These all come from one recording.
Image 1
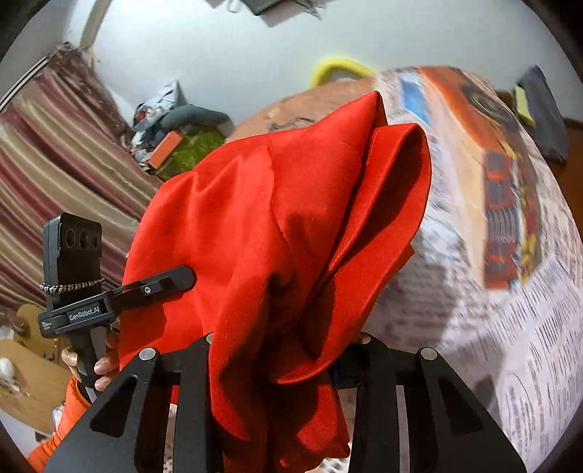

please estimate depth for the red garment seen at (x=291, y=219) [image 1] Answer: 8.2 cm
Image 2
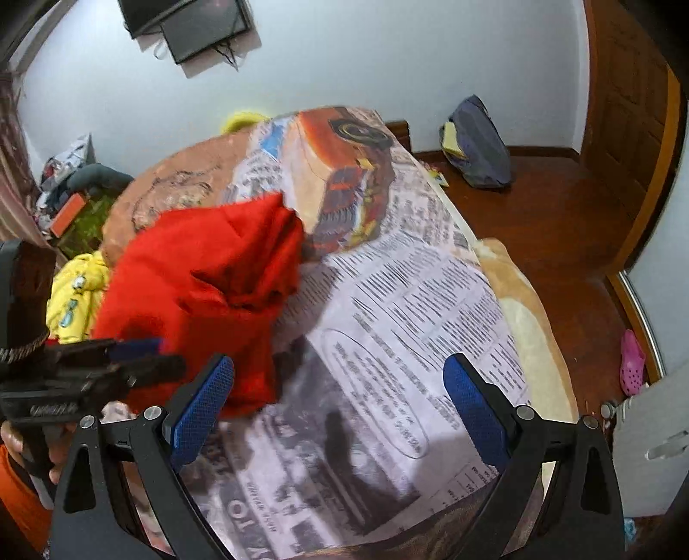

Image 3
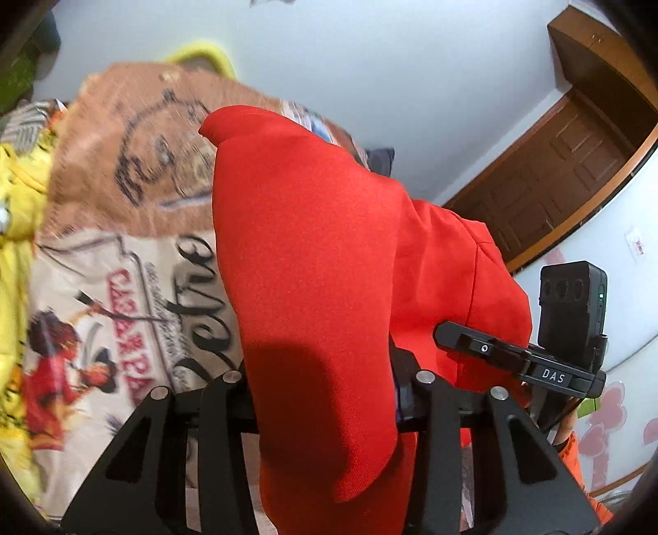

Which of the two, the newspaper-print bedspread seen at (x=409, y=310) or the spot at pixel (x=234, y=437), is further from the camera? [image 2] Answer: the newspaper-print bedspread seen at (x=409, y=310)
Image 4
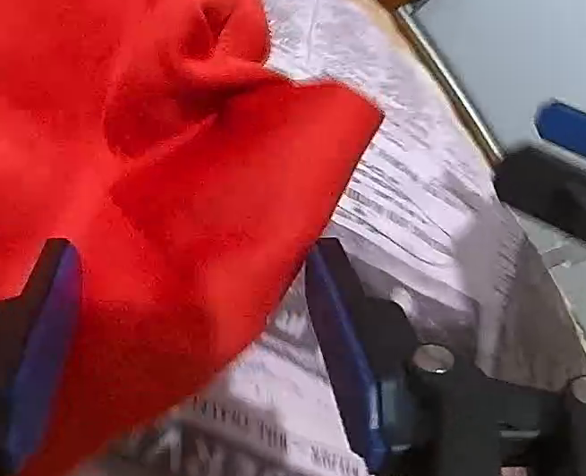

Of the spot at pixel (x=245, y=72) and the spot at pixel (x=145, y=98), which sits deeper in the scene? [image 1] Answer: the spot at pixel (x=145, y=98)
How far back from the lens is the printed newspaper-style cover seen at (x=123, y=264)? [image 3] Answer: 25.3 cm
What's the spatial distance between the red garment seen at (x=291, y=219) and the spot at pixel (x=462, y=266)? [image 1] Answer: 20.3 cm
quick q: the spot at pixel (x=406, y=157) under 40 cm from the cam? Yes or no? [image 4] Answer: yes
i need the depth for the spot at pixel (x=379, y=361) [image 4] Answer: 8.6 cm
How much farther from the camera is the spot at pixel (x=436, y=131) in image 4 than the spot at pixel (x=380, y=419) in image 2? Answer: 13.8 cm
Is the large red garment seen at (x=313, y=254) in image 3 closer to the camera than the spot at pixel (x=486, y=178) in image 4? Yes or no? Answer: yes
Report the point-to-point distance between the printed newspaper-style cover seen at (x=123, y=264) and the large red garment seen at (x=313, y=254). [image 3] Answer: 31.5 cm
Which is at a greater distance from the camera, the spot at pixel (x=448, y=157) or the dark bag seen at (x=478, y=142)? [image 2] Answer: the spot at pixel (x=448, y=157)
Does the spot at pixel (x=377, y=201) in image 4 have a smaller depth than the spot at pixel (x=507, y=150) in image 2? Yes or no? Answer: yes
